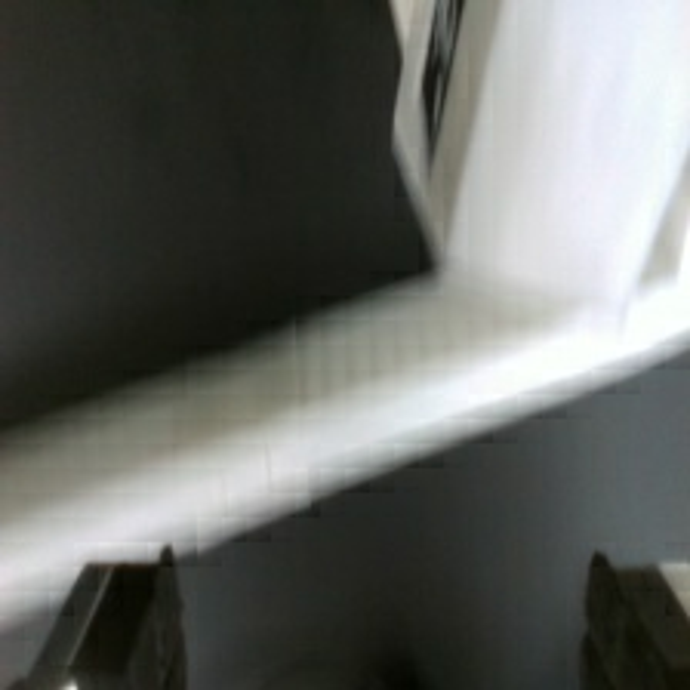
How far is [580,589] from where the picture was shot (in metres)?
0.307

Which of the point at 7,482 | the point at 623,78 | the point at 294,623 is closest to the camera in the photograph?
the point at 623,78

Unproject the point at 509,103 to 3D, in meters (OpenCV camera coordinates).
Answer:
(0.025, -0.021, 0.077)

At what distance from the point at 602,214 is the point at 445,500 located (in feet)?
0.629

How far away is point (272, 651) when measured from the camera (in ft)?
0.978

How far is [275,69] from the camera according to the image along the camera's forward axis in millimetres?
174

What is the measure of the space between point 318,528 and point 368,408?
8.4 cm

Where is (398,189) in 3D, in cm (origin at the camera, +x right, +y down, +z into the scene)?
(2.0, -3.4, 19.6)

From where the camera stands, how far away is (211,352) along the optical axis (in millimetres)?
216

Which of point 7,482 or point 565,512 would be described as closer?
point 7,482

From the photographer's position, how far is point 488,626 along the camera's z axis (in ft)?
1.021

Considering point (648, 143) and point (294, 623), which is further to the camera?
point (294, 623)

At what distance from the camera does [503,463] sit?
0.852 ft

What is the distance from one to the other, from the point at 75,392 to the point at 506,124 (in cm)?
20.4

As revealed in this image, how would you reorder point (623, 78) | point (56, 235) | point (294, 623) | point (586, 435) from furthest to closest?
point (294, 623), point (586, 435), point (56, 235), point (623, 78)

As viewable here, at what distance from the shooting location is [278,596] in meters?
0.280

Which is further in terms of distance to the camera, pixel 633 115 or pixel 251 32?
pixel 251 32

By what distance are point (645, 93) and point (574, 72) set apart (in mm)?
12

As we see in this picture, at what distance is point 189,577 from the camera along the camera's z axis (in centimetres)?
26.7

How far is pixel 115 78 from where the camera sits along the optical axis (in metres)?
0.170

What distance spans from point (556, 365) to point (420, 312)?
56 mm

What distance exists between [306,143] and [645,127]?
0.126 meters

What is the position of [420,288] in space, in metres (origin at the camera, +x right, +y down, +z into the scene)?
(0.031, -0.013, 0.214)
